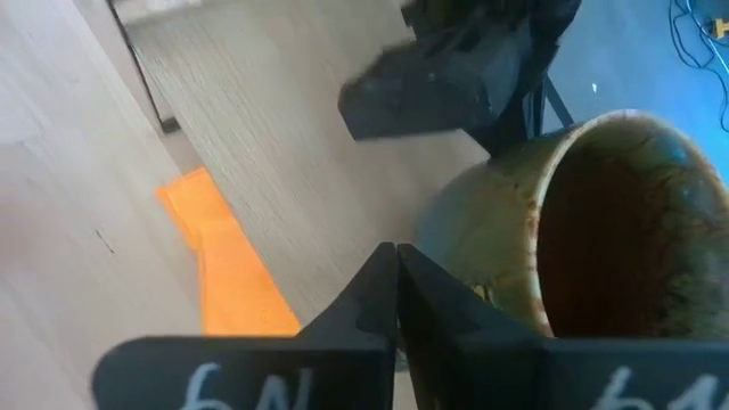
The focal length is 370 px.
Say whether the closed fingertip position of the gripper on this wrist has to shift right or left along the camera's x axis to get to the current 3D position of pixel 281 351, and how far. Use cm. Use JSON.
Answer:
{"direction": "left", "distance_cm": 1.8}

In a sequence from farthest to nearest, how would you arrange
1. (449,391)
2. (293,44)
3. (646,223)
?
(293,44) → (646,223) → (449,391)

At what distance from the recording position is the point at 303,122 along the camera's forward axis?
0.202 m

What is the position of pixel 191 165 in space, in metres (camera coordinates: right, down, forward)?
(-0.146, -0.033, 0.315)

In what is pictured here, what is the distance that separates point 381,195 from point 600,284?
0.385 ft

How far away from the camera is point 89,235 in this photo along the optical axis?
0.928 ft

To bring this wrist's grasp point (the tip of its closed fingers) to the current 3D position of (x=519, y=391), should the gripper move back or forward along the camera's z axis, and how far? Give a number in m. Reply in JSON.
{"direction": "back", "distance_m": 0.067}

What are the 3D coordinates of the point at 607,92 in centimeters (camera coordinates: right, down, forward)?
(115.4, -53.0, 174.8)

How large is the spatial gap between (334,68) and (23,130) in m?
0.247

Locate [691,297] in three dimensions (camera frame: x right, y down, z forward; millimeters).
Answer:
(131, 37, 148)

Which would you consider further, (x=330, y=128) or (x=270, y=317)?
(x=270, y=317)

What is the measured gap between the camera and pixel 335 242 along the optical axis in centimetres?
20.1

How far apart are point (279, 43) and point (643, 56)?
232.0 centimetres

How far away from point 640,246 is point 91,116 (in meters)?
0.372

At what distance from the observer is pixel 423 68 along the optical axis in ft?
0.359

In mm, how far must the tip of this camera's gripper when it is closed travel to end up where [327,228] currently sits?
96

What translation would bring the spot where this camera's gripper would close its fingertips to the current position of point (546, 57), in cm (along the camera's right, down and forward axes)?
(6.0, -7.6, 3.4)

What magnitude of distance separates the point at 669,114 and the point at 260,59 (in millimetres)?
2371

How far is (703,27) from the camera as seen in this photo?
2097mm

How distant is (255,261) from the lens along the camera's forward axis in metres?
0.303

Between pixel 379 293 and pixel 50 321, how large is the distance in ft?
1.007

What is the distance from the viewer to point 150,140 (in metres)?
0.307

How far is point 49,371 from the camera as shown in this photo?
0.865ft

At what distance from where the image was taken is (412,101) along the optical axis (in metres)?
0.117

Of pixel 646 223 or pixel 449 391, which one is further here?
pixel 646 223

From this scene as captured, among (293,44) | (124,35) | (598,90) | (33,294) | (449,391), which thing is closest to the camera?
(449,391)
